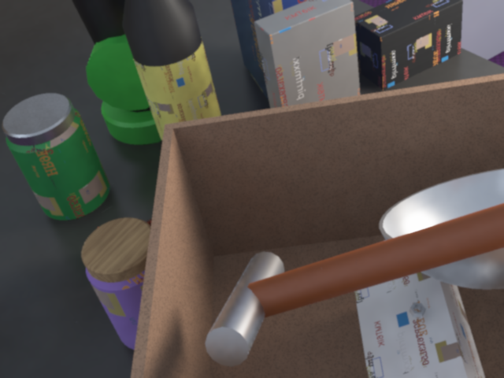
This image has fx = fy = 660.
(1) What is the depth value of the hammer at (343, 276)? (in millimetres) No need to be exact.
Solution: 410 mm.
(2) Quick one: depth of the nut at (418, 307)? (in millimetres) No need to be exact.
Solution: Maybe 484 mm.
(3) Would you say the box at (406, 38) is behind the spot at (253, 235), depth-wise, from the camera's view?
Solution: Yes.
(4) Do you think the jar at (56, 156) or the spot at (414, 33) is closer to the camera?
Solution: The closer one is the jar at (56, 156).
(5) Guess how far the spot at (303, 263) is from the lens. (in millimetres) No need to be exact.
Solution: Around 651 mm.
